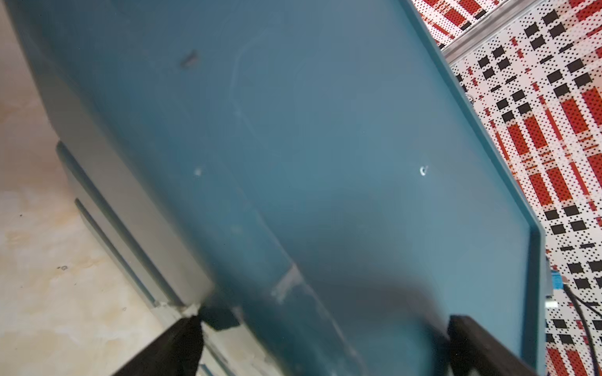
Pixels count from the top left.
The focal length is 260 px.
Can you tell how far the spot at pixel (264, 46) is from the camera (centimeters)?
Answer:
9.3 cm, roughly.
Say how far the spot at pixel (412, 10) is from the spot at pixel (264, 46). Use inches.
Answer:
Estimated: 5.1 in.
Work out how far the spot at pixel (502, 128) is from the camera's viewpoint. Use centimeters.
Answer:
Depth: 59.9 cm.
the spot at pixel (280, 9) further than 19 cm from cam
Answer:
No.
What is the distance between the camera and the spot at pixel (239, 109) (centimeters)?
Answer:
It's 8.0 cm away.
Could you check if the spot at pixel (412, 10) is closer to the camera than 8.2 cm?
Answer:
No.
